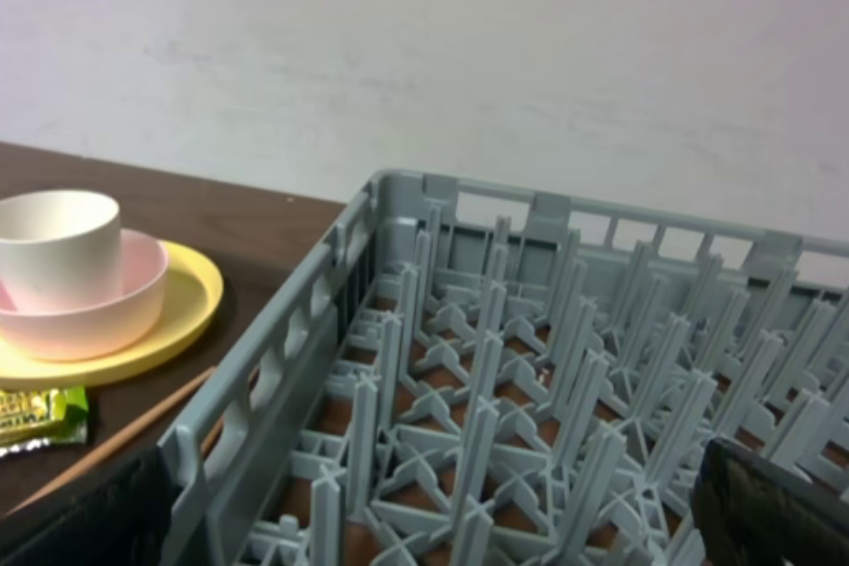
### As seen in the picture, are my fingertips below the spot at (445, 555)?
no

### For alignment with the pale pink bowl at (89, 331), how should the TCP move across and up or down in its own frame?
left by 8.2 inches, down by 3.4 inches

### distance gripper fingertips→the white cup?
11.8 inches

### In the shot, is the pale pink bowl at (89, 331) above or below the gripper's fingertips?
above

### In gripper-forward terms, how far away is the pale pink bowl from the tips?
8.5 inches

